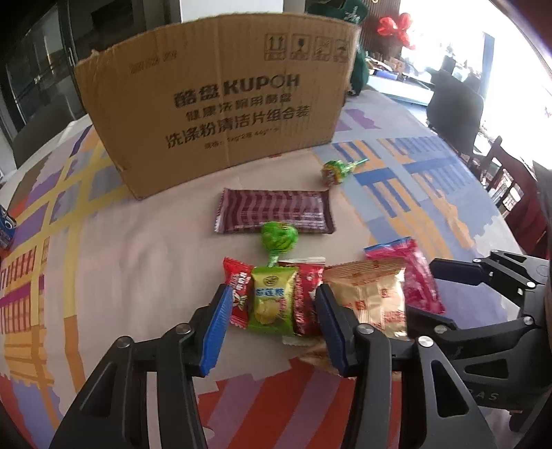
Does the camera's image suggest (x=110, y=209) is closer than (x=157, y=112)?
No

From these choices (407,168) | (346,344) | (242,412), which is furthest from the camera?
(407,168)

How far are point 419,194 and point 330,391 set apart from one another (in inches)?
8.69

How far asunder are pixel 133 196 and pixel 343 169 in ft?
0.663

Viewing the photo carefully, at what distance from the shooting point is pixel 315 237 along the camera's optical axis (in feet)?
0.548

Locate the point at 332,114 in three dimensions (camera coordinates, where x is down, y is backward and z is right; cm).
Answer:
(-12.6, -19.1, 6.2)

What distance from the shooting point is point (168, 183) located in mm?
182

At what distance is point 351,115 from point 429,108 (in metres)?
1.251

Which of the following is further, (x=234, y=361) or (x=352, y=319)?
(x=234, y=361)

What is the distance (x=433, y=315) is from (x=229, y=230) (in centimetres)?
15.6

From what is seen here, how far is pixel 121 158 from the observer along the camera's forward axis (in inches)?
5.21

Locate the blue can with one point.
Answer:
(5, 231)

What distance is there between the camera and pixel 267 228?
14.5 cm

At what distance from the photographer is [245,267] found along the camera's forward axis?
0.137m

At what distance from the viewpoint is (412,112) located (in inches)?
75.06

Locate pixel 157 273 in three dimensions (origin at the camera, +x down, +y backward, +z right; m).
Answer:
(0.030, -0.146, -0.090)

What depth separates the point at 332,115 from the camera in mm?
192

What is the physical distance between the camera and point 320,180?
200mm
